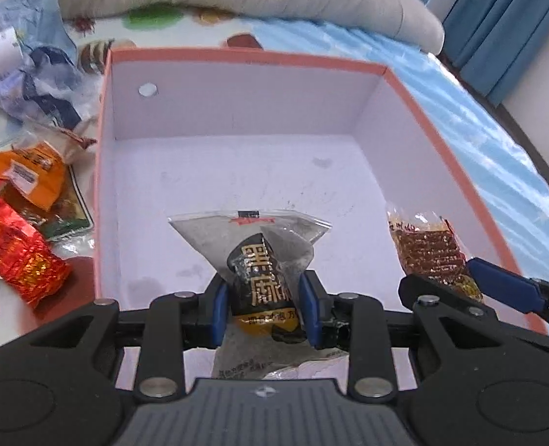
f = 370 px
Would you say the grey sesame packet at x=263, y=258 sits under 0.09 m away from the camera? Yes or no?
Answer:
no
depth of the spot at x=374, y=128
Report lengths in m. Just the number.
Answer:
0.426
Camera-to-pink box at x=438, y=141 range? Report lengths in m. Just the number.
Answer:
0.329
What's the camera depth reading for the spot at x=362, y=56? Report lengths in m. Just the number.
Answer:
0.595
